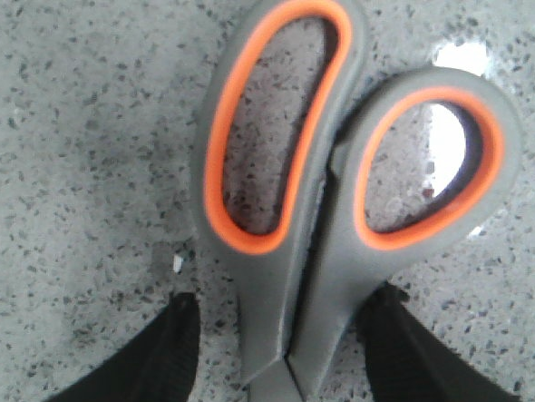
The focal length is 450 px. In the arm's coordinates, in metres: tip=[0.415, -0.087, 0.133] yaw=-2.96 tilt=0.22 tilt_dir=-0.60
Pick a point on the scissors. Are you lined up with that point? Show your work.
Scissors: pixel (291, 333)
Going straight down, the gripper lands at: (285, 319)
Error right in the picture ≈ 0.002 m
Error up in the picture ≈ -0.005 m
Picture right, in the arm's axes = (cos(yaw), sin(yaw)) = (cos(-2.96), sin(-2.96)) = (-0.984, -0.181)
Picture up, in the arm's axes = (-sin(yaw), cos(yaw)) = (0.181, -0.984)
Move = error right · picture right + error up · picture up = 0.002 · (-0.984, -0.181) + (-0.005) · (0.181, -0.984) = (-0.003, 0.005) m
Goal = tip + move = (0.415, -0.087) + (-0.003, 0.005) = (0.412, -0.082) m
Distance to move = √((-0.003)² + 0.005²) = 0.006 m
Lined up (within 0.02 m)? 0.006 < 0.02, so yes
